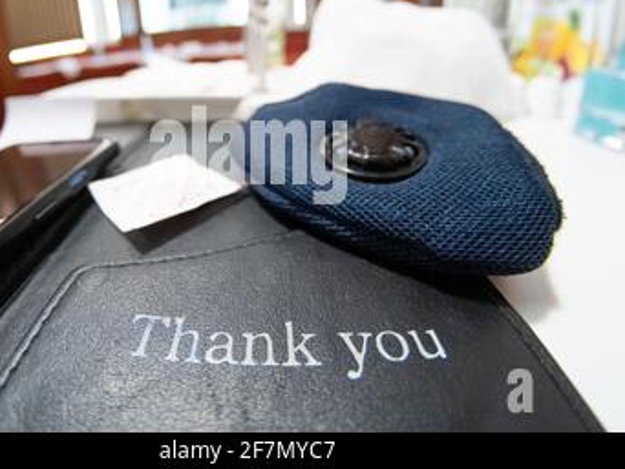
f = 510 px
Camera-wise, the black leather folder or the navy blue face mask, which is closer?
black leather folder

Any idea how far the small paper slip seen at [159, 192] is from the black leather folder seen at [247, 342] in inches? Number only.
3

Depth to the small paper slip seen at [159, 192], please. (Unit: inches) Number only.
7

